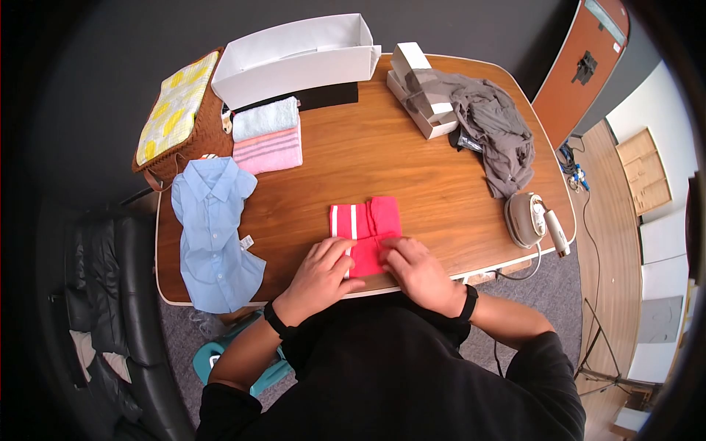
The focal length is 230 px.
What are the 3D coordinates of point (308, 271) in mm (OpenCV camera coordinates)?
(-90, 77, 380)

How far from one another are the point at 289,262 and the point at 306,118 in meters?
0.383

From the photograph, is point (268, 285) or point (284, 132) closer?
point (268, 285)

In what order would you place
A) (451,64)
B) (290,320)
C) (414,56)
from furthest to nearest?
1. (451,64)
2. (414,56)
3. (290,320)

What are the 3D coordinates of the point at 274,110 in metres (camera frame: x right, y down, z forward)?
(-0.213, -0.291, 0.476)

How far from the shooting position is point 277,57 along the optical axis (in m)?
0.495

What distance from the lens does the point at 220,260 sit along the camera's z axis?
45.6 cm

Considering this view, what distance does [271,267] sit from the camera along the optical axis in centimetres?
46.8

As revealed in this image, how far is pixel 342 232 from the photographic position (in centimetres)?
47.5

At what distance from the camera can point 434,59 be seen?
0.613 meters

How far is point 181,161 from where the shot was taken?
1.281ft

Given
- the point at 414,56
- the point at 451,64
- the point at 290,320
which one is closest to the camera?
the point at 290,320

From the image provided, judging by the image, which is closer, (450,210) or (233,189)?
(233,189)

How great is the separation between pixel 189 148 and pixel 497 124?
0.725 meters

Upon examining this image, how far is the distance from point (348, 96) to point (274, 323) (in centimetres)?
55.1

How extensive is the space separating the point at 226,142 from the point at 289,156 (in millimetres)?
184

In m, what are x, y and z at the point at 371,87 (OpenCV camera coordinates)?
(0.033, -0.404, 0.562)

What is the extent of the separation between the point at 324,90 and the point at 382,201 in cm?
31.8

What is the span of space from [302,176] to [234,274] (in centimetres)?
27.6

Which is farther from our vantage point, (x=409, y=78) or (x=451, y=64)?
(x=451, y=64)

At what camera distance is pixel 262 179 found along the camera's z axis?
20.03 inches

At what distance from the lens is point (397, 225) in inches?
18.43

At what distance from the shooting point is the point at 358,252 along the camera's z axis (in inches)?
17.44
